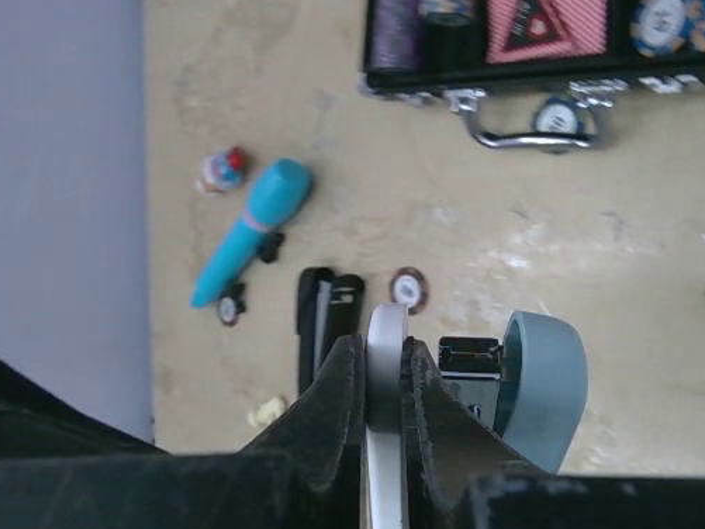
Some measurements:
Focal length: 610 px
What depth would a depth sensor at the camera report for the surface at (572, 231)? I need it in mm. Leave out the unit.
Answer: 398
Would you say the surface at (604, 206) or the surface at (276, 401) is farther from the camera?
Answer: surface at (276, 401)
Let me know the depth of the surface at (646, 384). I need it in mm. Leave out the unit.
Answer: 366
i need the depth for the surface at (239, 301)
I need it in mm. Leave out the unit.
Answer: 674
